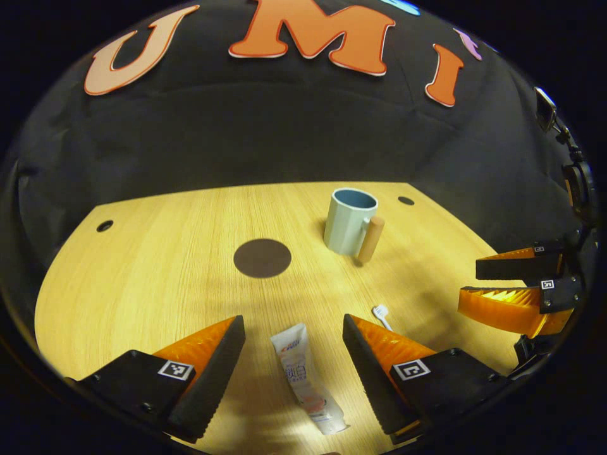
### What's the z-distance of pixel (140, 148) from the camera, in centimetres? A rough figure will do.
37

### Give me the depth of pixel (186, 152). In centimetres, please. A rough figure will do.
43

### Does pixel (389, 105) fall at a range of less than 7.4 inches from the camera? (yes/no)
no

